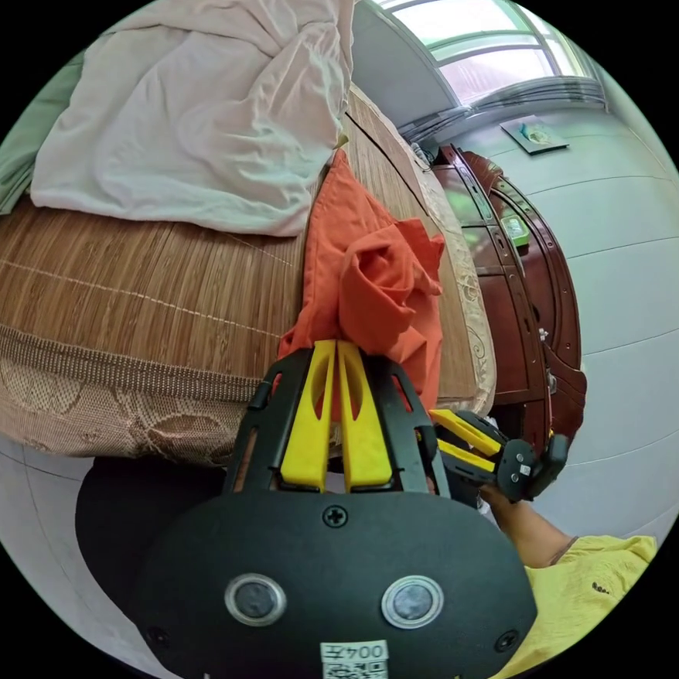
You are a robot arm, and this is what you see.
Distance, the surface at (257, 182) to the surface at (426, 222), in cm? A rough figure will do. 77 cm
Measure the straight-line distance from the surface at (425, 205) to the surface at (242, 379). Answer in cm. A rough figure will do. 103 cm
Tell me how far it is between the surface at (174, 439) and the surface at (222, 402). Answer in cm. A rough figure will do. 4 cm
Which of these is closer to the viewer: the surface at (197, 267) or the surface at (257, 182)? The surface at (197, 267)
Pick the farther one: the surface at (174, 439) or the surface at (425, 205). The surface at (425, 205)
depth of the surface at (426, 222) relative to the surface at (222, 402), how much more
Answer in cm. A rough figure will do. 61 cm
Depth reading at the surface at (242, 379), in cm? A rough figure will do. 13 cm
